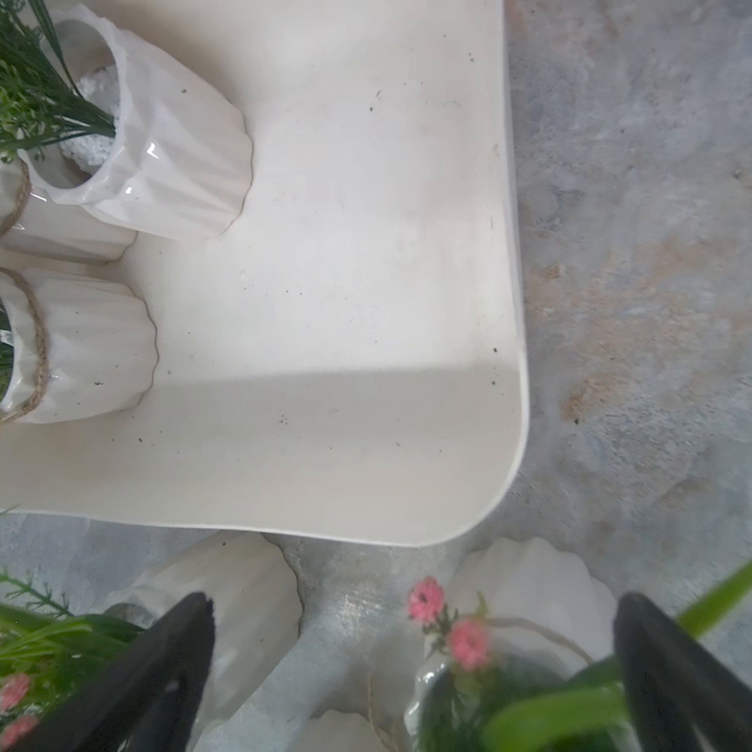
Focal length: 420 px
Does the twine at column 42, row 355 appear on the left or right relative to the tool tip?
left
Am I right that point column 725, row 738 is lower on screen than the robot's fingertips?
yes
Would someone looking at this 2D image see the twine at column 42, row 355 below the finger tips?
no
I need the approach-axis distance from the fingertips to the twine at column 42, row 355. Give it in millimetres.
146
